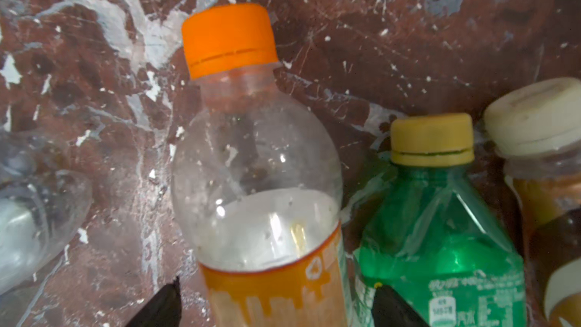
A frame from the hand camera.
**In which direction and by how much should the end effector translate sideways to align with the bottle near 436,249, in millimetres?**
right: 66 millimetres

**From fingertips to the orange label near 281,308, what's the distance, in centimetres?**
approx. 1.3 centimetres

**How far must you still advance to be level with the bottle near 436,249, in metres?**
approx. 0.015 metres

